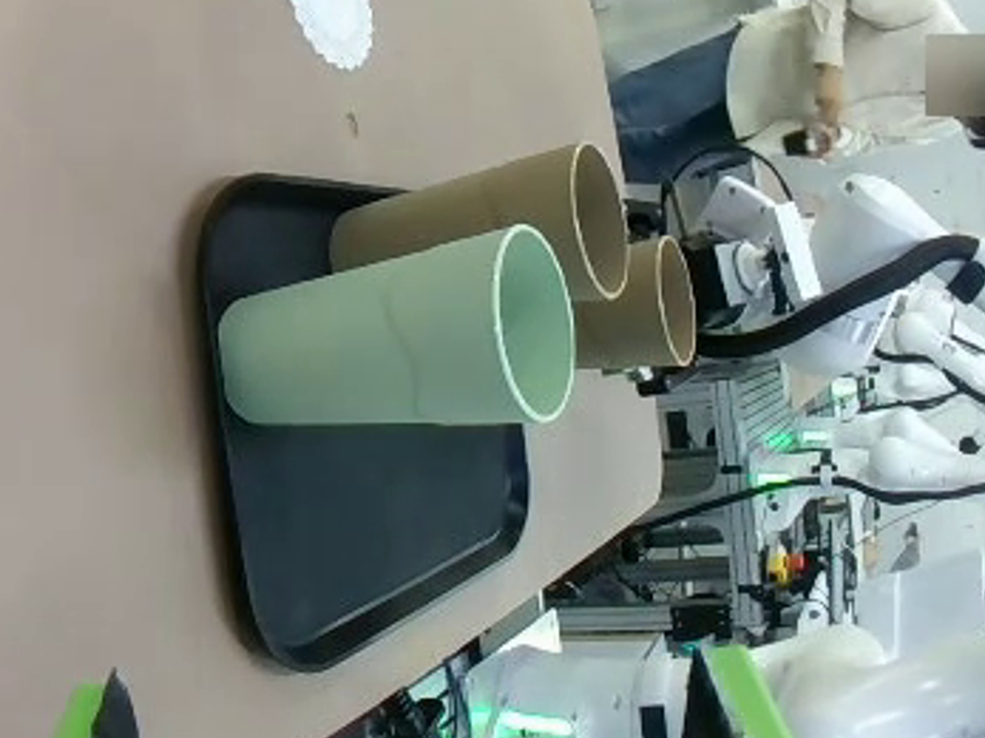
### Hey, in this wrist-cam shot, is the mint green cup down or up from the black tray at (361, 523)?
Up

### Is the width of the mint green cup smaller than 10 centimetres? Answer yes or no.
Yes

